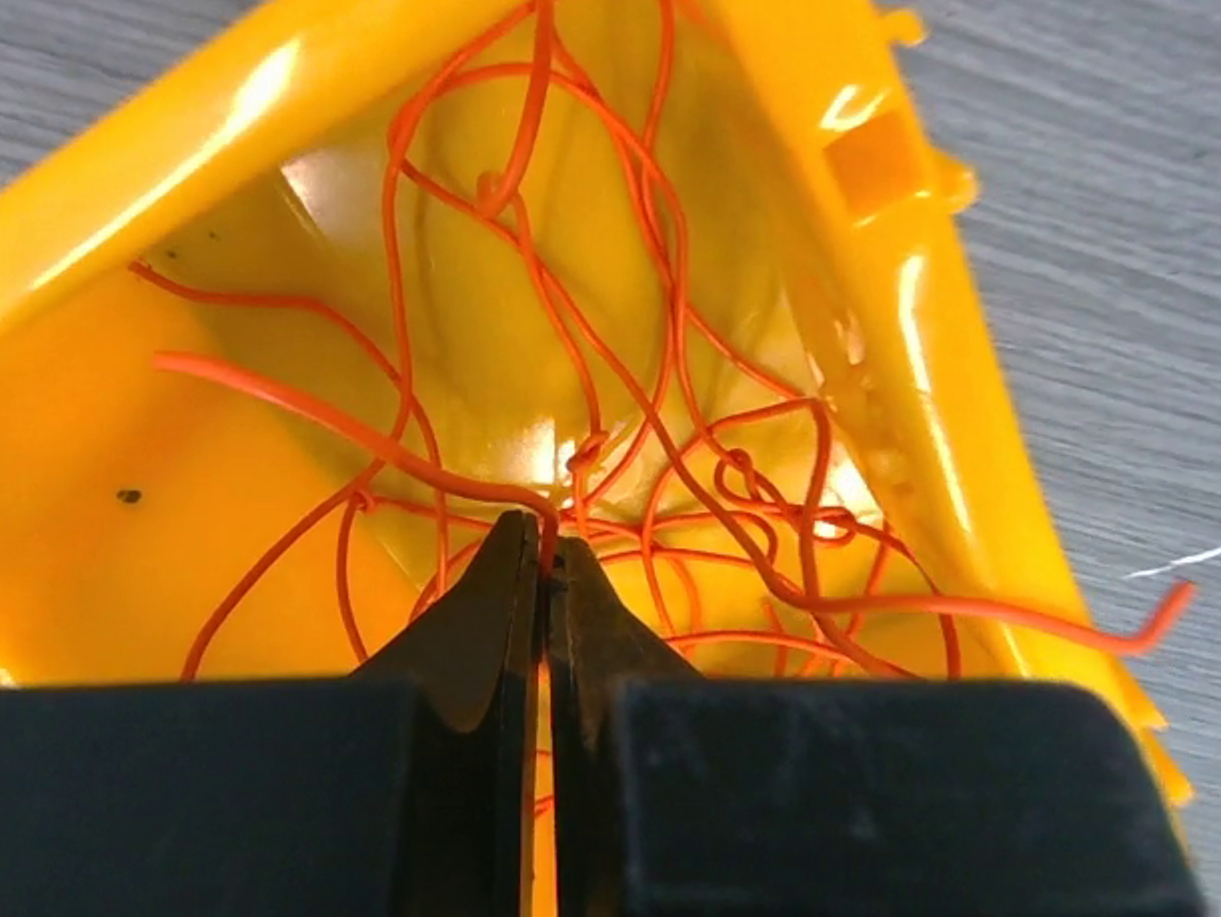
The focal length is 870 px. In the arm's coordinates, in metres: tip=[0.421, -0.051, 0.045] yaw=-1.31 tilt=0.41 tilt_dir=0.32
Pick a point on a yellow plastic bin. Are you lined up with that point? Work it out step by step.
Yellow plastic bin: pixel (29, 495)
Going straight down, the gripper lands at: (549, 475)
Gap right in the image ≈ -0.064 m
Gap up in the image ≈ 0.027 m, after correcting for the viewing angle (in raw pixels, the point is below the landing spot)
Image right, in the arm's axes = (cos(yaw), sin(yaw)) = (cos(-1.31), sin(-1.31)) = (0.258, -0.966)
Image up, in the arm's axes = (-sin(yaw), cos(yaw)) = (0.966, 0.258)
Move = gap right · image right + gap up · image up = -0.064 · (0.258, -0.966) + 0.027 · (0.966, 0.258) = (0.010, 0.069) m
New position = tip + move = (0.421, -0.051) + (0.010, 0.069) = (0.431, 0.018) m
Length of the move = √(0.010² + 0.069²) = 0.070 m
Lined up (within 0.02 m)? 0.070 ≥ 0.02, so no
